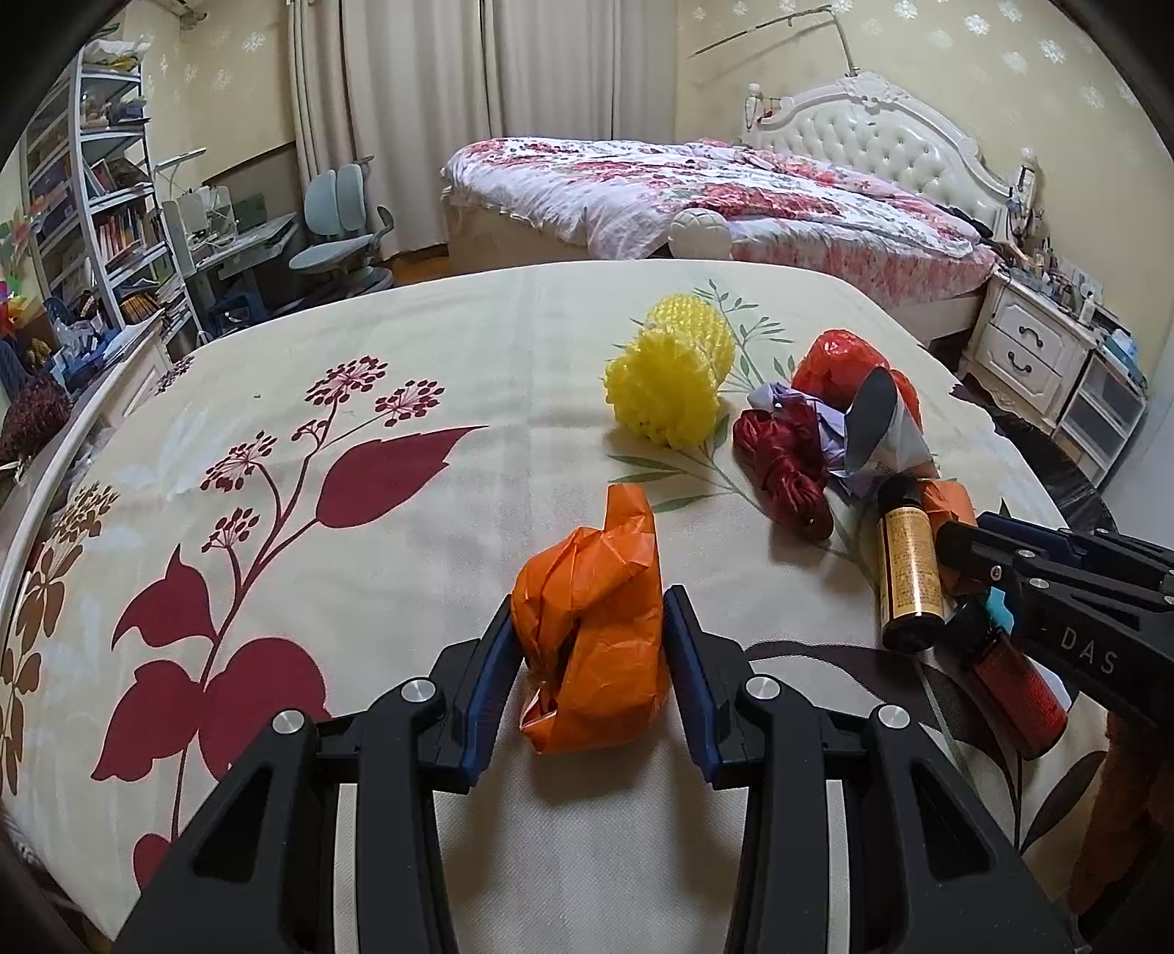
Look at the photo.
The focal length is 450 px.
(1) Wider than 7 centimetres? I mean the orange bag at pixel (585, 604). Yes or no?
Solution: no
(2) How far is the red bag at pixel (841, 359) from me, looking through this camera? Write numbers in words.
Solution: eighteen centimetres
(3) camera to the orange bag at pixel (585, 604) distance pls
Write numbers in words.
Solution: ten centimetres
